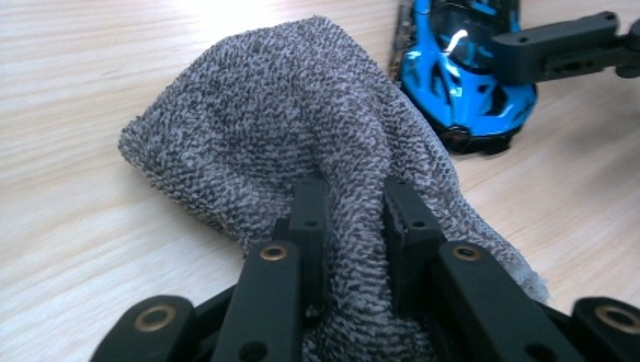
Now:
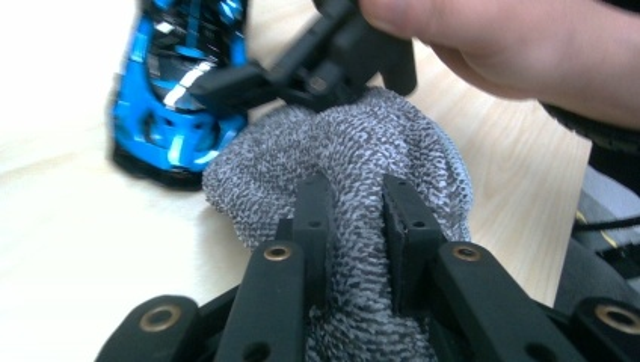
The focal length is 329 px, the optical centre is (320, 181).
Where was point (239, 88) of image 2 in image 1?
[573, 44]
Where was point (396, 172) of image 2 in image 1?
moved
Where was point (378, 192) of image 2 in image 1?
moved
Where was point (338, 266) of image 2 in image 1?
moved
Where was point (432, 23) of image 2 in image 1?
moved
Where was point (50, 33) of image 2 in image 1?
out of view
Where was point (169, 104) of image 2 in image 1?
[455, 60]
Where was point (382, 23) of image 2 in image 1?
moved
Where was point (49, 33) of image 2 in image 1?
out of view
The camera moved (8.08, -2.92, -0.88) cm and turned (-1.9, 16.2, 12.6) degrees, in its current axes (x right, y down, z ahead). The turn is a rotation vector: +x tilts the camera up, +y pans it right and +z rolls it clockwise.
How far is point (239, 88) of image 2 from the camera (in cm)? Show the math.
In image 1: (573, 44)
Lens distortion: small
With the camera's turn undone = (573, 44) rotated by (1.9, -16.2, -12.6) degrees = (421, 15)
Parallax in x = 421 - 239 = 182 px
Pixels from centre = 421 - 320 = 101 px
Depth = (focal length * move right - pixels from centre * move ahead) / parallax = (329 * 8.08 - 101 * (-0.88)) / 182 = (2658.32 - (-88.88)) / 182 = 2747.2 / 182 = 15.1 cm
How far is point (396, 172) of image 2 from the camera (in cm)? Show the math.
In image 1: it moved, so can't triangulate
Depth: about 9.1 cm
